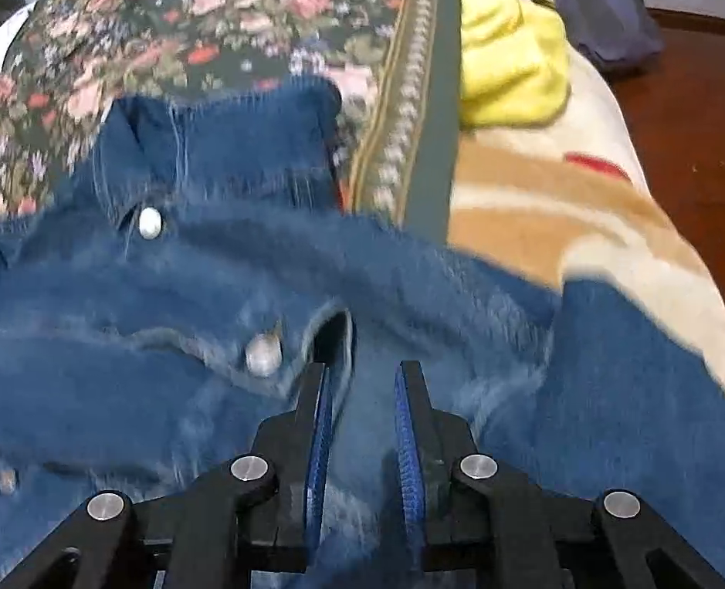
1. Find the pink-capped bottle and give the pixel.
not in the image
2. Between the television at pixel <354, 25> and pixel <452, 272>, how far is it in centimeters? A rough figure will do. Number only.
not in the image
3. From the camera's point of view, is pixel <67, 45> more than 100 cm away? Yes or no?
no
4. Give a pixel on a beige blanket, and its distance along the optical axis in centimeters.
<574, 193>, 27 cm
